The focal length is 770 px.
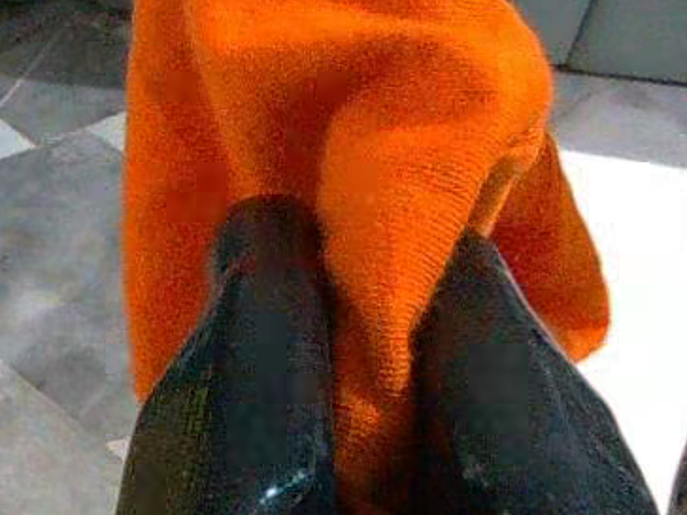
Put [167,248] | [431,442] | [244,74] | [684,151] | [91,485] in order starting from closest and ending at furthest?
[431,442] → [244,74] → [167,248] → [91,485] → [684,151]

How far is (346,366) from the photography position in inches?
2.72

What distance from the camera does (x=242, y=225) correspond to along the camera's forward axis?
87 millimetres

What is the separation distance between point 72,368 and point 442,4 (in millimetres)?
808

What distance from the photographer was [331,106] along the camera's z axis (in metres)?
0.09

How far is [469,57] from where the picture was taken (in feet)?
0.25

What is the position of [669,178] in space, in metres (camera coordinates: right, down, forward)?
(0.409, -0.102, 0.983)

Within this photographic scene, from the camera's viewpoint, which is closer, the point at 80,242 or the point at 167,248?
the point at 167,248

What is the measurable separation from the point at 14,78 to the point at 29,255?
0.995 ft

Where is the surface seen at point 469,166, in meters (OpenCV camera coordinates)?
(0.012, -0.009, 0.073)

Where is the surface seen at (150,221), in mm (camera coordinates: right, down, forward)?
(-32, -6, 122)

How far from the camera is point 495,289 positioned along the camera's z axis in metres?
0.07

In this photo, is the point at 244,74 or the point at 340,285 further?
the point at 244,74

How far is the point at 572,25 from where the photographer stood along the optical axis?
95.3 cm

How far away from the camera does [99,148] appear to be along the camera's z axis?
0.97 meters

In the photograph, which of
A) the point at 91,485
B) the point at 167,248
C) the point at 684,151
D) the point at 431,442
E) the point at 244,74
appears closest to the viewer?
the point at 431,442

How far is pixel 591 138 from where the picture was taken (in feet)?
3.34

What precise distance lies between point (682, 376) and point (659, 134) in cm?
34.0

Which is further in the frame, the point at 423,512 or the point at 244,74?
the point at 244,74

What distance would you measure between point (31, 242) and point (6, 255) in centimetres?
3.2

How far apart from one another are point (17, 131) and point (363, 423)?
1.03m

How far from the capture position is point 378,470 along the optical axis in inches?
2.67
